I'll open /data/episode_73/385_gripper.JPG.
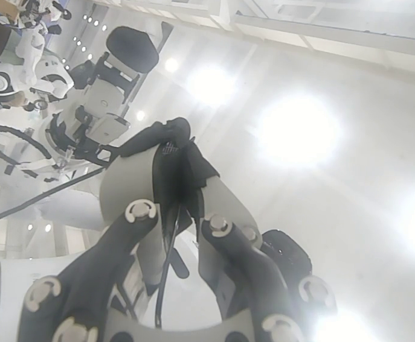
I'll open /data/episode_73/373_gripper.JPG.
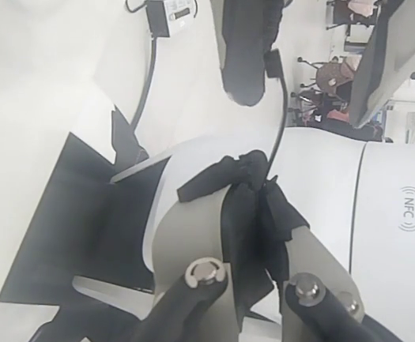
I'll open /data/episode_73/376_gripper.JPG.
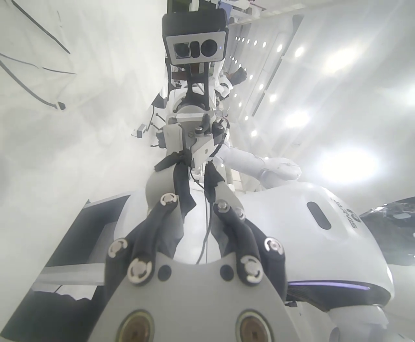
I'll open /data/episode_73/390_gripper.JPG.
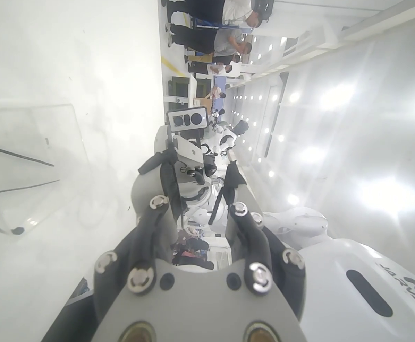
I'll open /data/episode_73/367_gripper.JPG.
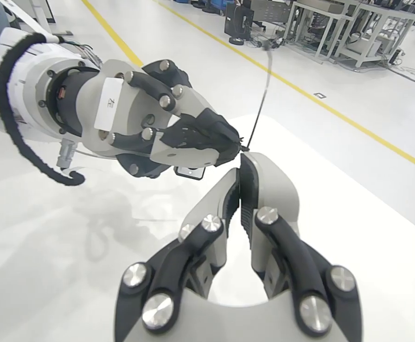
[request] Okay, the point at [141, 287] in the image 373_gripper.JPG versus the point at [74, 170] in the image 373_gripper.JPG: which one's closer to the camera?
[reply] The point at [141, 287] in the image 373_gripper.JPG.
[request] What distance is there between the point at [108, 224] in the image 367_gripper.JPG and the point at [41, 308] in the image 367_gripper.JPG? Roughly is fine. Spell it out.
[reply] Eleven centimetres.
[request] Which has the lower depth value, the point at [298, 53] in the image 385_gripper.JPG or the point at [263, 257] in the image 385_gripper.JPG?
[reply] The point at [263, 257] in the image 385_gripper.JPG.
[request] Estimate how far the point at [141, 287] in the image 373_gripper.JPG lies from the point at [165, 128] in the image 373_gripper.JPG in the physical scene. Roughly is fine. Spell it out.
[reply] One hundred thirty-five centimetres.
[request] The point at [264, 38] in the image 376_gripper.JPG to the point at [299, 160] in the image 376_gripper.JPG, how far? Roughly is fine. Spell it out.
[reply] Four hundred sixty-two centimetres.
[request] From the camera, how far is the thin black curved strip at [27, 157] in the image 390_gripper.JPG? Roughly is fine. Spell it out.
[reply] Fifteen centimetres.
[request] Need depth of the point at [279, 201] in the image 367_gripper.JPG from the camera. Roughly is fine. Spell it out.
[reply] Nine centimetres.
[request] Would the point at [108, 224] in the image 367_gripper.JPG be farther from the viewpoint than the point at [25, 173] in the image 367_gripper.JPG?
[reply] No.
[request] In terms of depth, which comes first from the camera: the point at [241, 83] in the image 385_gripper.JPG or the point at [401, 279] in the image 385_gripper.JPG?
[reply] The point at [401, 279] in the image 385_gripper.JPG.
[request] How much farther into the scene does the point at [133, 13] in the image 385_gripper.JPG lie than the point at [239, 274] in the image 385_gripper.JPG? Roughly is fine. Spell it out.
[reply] Six hundred thirty centimetres.
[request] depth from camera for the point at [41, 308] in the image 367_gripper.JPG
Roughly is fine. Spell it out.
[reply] Twenty-six centimetres.
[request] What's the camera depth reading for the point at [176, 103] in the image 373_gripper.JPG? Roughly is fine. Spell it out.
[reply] One hundred eighty-one centimetres.
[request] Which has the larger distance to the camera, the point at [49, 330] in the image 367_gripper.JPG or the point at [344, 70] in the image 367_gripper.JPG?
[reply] The point at [344, 70] in the image 367_gripper.JPG.
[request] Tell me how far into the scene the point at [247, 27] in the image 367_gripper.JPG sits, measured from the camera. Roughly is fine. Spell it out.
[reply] Three hundred thirty centimetres.
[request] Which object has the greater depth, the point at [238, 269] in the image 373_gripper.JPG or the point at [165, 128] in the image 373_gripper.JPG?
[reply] The point at [165, 128] in the image 373_gripper.JPG.
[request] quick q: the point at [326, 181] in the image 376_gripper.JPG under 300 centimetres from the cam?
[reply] No.
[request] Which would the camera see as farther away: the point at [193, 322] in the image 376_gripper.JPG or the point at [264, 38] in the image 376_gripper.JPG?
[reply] The point at [264, 38] in the image 376_gripper.JPG.
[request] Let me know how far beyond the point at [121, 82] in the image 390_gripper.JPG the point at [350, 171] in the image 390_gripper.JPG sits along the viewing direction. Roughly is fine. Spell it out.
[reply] Three hundred forty-seven centimetres.
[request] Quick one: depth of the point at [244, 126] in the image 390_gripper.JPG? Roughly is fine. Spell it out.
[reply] Two hundred forty-three centimetres.
